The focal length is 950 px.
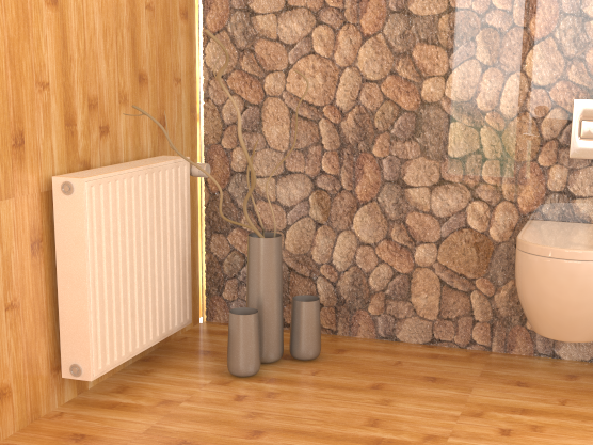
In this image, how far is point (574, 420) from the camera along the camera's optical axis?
278 cm

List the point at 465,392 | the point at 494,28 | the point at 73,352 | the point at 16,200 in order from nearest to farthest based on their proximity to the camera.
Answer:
the point at 16,200 → the point at 73,352 → the point at 465,392 → the point at 494,28

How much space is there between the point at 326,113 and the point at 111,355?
1205mm

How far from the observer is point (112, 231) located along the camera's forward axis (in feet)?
9.42

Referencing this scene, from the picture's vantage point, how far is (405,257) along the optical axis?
348 centimetres

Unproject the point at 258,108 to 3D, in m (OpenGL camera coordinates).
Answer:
(-0.14, 0.42, -3.58)

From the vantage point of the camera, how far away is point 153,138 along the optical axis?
3347 mm

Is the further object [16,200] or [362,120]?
[362,120]

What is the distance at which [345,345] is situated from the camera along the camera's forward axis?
353 centimetres

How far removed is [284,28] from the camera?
350 centimetres

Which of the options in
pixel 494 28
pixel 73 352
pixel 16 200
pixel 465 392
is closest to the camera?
pixel 16 200

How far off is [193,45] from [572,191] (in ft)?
4.88

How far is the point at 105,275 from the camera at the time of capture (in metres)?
2.85

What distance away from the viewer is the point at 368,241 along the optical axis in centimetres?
352

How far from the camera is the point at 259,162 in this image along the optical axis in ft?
11.9

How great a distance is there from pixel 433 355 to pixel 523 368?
13.0 inches

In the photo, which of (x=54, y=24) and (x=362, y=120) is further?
(x=362, y=120)

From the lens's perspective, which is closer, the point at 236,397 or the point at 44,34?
the point at 44,34

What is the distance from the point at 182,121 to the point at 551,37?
4.44ft

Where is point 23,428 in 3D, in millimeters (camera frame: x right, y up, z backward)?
(-774, -587, -2712)

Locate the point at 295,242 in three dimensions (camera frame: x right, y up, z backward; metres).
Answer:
(0.00, -0.08, -3.61)

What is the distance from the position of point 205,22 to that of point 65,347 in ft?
4.58

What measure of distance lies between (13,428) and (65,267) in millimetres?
476
